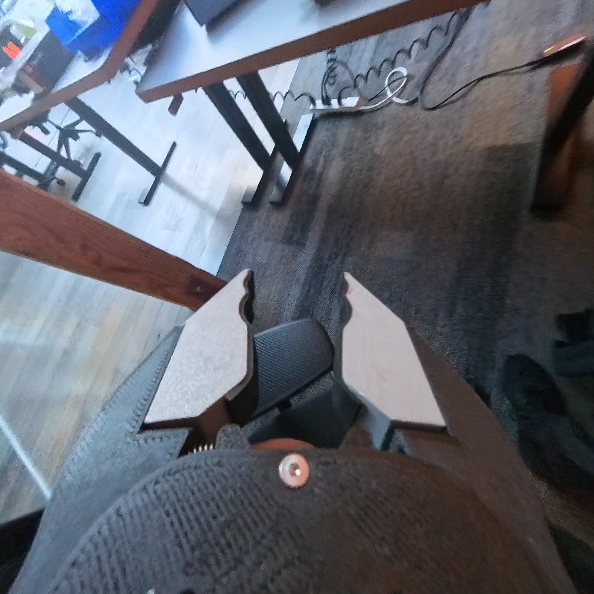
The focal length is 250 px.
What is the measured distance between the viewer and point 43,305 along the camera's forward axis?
212.5cm

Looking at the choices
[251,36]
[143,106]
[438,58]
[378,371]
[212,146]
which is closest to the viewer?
[378,371]

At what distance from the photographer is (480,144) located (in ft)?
3.121

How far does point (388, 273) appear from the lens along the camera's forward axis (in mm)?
955

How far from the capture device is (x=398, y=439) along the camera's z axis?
0.060 metres

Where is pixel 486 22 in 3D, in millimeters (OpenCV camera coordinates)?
(832, -1209, 1096)

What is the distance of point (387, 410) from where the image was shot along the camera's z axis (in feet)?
0.213

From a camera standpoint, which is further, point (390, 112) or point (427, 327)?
point (390, 112)

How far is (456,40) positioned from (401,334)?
1.723m

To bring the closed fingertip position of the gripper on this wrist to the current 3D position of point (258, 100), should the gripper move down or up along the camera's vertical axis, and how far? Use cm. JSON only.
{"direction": "up", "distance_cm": 78.6}

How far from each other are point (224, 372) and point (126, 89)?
13.458 feet

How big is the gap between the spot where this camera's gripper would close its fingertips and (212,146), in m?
1.962

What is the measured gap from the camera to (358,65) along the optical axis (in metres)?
1.355

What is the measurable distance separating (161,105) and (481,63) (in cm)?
249.4

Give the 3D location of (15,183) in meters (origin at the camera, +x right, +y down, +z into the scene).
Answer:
(-0.702, -0.282, 0.621)

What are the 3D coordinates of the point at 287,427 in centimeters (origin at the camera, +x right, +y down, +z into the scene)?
(-1.9, 25.3, 48.2)

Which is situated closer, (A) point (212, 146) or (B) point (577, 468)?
(B) point (577, 468)

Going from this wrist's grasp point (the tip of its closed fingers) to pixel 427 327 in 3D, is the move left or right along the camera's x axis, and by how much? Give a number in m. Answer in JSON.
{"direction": "right", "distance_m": 0.444}

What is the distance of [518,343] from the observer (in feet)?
2.406

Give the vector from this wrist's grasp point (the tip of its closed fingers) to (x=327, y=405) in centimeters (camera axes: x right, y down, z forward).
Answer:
(5.7, 21.5, 30.8)

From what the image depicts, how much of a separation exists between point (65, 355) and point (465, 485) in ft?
7.862

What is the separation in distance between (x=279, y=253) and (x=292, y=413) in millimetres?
846

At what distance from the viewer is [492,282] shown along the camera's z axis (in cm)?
80.6

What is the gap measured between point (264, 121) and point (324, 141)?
13.71 inches

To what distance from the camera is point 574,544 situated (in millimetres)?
379

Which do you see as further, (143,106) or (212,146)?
(143,106)

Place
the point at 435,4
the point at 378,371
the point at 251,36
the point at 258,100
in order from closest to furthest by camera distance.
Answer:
the point at 378,371
the point at 435,4
the point at 251,36
the point at 258,100
